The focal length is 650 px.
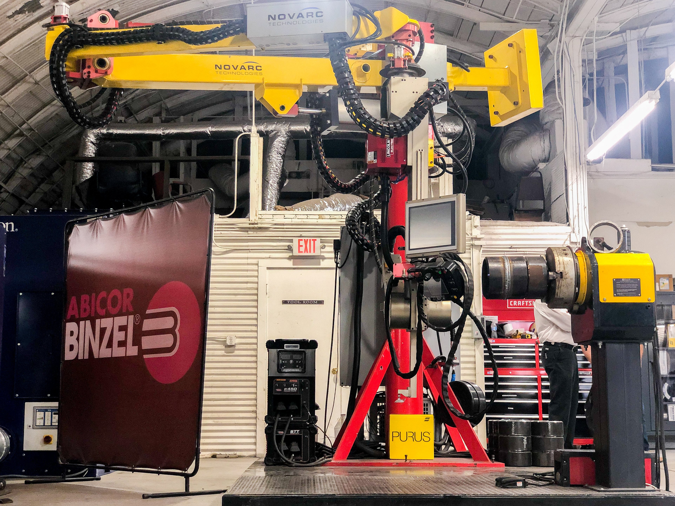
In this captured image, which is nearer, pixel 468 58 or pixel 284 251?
pixel 284 251

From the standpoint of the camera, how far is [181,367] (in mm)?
4125

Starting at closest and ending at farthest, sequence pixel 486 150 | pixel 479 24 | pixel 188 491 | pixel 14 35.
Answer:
pixel 188 491 → pixel 14 35 → pixel 479 24 → pixel 486 150

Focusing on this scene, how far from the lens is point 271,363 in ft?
15.0

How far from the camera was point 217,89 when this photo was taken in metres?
4.55

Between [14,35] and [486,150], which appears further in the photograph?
[486,150]

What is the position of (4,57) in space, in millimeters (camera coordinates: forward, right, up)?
(7086, -3659, 2147)

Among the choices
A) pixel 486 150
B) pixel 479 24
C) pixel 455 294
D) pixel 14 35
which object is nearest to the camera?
pixel 455 294

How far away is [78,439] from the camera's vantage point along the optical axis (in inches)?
184

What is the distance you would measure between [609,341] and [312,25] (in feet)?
7.88

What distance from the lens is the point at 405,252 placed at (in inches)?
155

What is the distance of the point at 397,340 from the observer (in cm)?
421

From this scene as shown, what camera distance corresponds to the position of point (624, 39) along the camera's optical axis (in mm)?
8438

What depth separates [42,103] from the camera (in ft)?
27.0

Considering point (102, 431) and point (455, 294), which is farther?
point (102, 431)

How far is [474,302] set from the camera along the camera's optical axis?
7.12 m

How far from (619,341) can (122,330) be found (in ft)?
10.4

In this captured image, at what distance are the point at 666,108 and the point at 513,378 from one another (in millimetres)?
5077

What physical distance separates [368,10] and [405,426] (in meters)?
2.58

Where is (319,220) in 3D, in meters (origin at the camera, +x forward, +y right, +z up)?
(7.32, -0.21, 0.37)

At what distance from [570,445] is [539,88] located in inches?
107

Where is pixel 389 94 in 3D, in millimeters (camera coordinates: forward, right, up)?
(4074, 326, 1003)

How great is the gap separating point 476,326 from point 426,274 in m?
3.95
